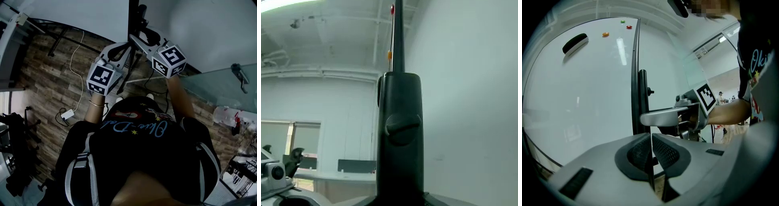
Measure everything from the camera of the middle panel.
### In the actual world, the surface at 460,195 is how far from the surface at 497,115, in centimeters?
41.6 centimeters or so.

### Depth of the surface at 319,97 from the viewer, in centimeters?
Somewhere near 246.8 centimeters.

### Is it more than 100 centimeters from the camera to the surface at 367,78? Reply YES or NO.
YES.

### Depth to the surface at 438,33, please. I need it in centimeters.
Roughly 100.7 centimeters from the viewpoint.

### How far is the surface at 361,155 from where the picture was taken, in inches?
Approximately 83.3 inches.

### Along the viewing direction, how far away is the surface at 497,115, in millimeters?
Looks like 371 millimeters.

